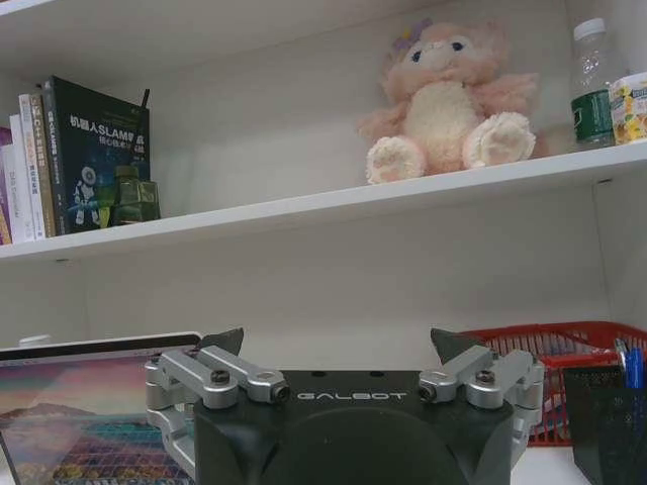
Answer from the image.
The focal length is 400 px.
Relative to the camera, the laptop near (91, 404) sits at a depth of 44.5cm.
In this image, the depth of the spot at (366, 58) is roughly 69.3cm.
The estimated distance from the laptop near (91, 404) to the spot at (237, 106) is 54.5cm.
The vector from the spot at (296, 213) to the spot at (351, 348) has a length of 32.0cm.
The spot at (629, 237) appears at a camera distance of 53.9cm.
Of the spot at (351, 348) and the spot at (296, 213), the one sitting further away is the spot at (351, 348).
Comparing the spot at (464, 121) with the spot at (237, 106), the object at greater depth is the spot at (237, 106).
